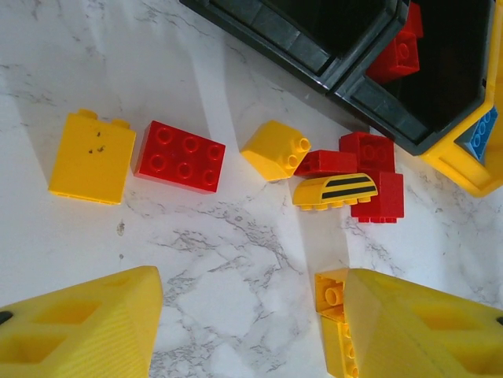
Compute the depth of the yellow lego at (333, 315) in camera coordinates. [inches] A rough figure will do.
9 inches
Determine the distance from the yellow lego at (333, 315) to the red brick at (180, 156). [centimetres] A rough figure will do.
17 centimetres
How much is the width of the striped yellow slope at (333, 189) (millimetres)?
23 millimetres
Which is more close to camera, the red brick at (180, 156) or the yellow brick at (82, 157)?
the yellow brick
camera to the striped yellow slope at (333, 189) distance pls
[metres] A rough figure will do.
0.23 metres
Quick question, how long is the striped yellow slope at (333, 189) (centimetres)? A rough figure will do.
7 centimetres
